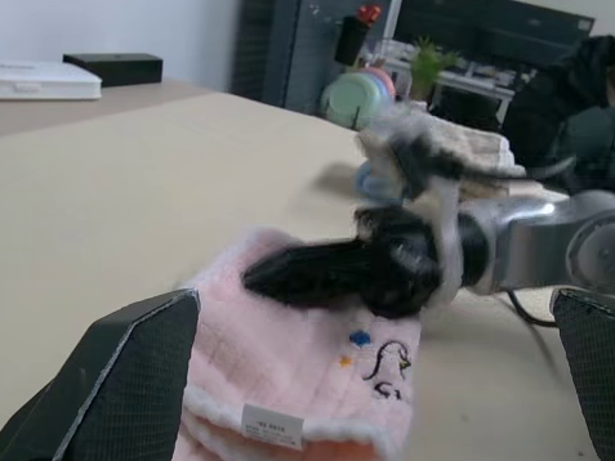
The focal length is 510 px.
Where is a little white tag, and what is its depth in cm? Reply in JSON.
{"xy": [273, 424], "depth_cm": 19.6}
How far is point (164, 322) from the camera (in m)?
0.09
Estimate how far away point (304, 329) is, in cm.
27.3
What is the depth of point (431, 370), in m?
0.30
